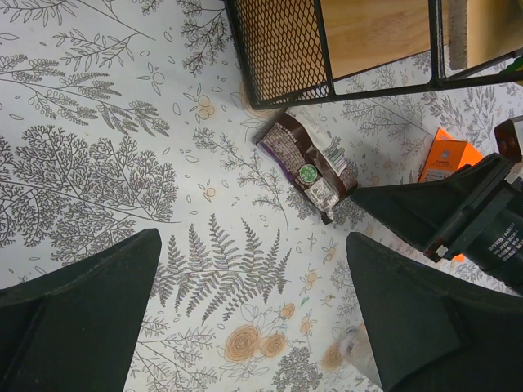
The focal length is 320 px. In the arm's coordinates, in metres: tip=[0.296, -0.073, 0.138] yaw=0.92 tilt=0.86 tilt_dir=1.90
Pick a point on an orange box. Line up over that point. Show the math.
Orange box: at (449, 154)
Going straight down, the gripper lands at: (170, 196)
Error right in the picture: about 0.334 m
Error up in the picture: about 0.025 m
Picture right, in the arm's axes = (cos(yaw), sin(yaw)) = (cos(0.92), sin(0.92)) = (0.606, 0.796)
Picture up, in the arm's axes = (-sin(yaw), cos(yaw)) = (-0.796, 0.606)
Move = error right * picture right + error up * picture up = 0.334 * (0.606, 0.796) + 0.025 * (-0.796, 0.606) = (0.183, 0.281) m
Target = tip + move = (0.296, -0.073) + (0.183, 0.281) = (0.479, 0.208) m
Length of the move = sqrt(0.183^2 + 0.281^2) = 0.335 m
Lined up before moving (within 0.02 m)? 0.335 >= 0.02, so no
